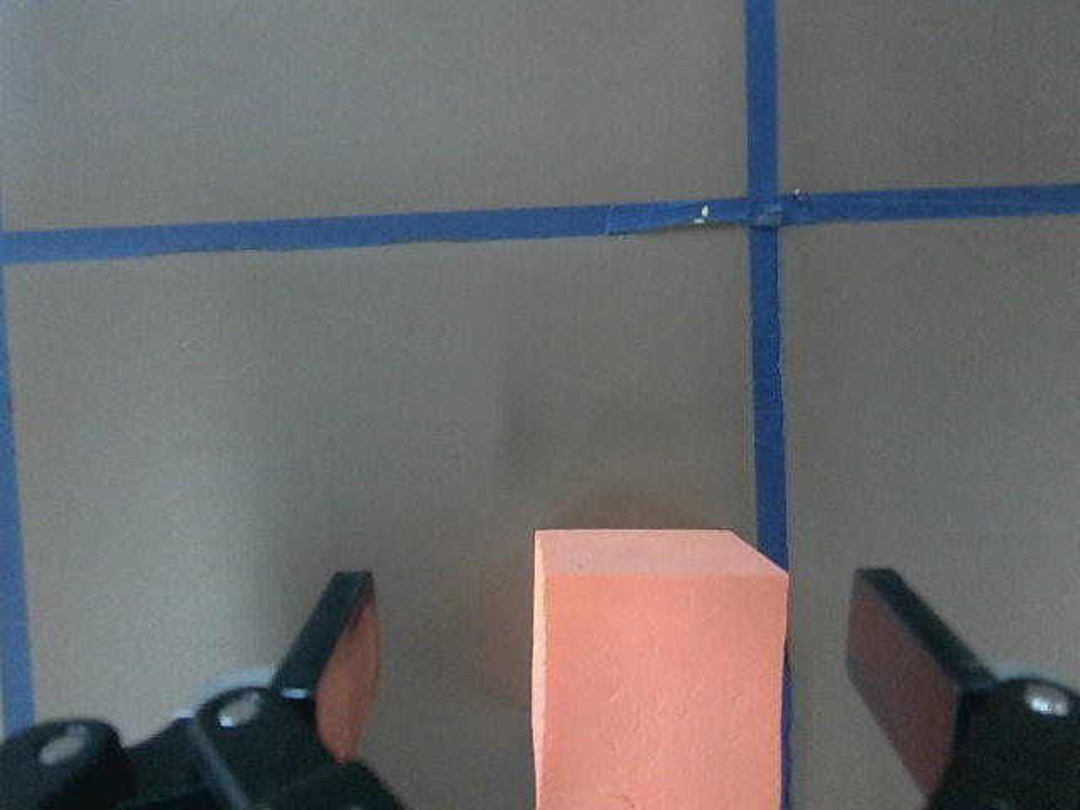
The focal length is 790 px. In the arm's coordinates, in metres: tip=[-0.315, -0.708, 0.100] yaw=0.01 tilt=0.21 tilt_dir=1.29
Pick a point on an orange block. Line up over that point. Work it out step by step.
Orange block: at (658, 625)
Going straight down, the gripper lands at: (591, 549)
Error right in the picture ≈ 0.015 m
Error up in the picture ≈ -0.016 m
Picture right, in the arm's axes = (cos(yaw), sin(yaw)) = (cos(0.01), sin(0.01)) = (1.000, 0.010)
Picture up, in the arm's axes = (-sin(yaw), cos(yaw)) = (-0.010, 1.000)
Move = error right * picture right + error up * picture up = 0.015 * (1.000, 0.010) + (-0.016) * (-0.010, 1.000) = (0.015, -0.016) m
New position = tip + move = (-0.315, -0.708) + (0.015, -0.016) = (-0.300, -0.724) m
Distance to move = sqrt(0.015^2 + (-0.016)^2) = 0.022 m
Lined up before moving (within 0.02 m)? 0.022 >= 0.02, so no
